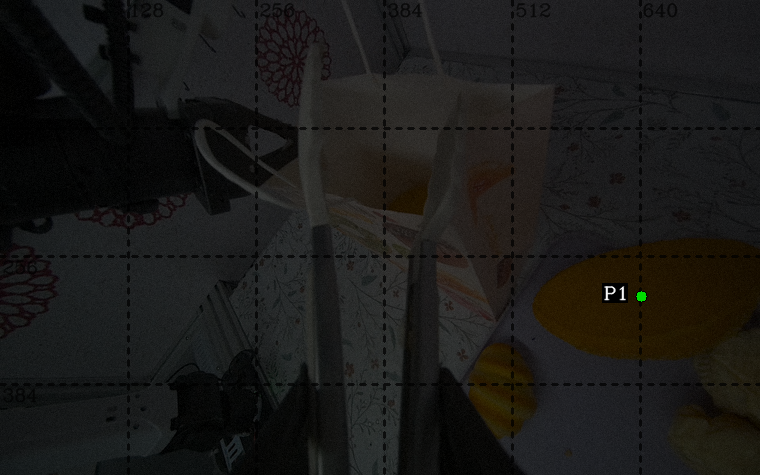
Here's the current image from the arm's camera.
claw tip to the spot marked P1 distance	0.292 metres
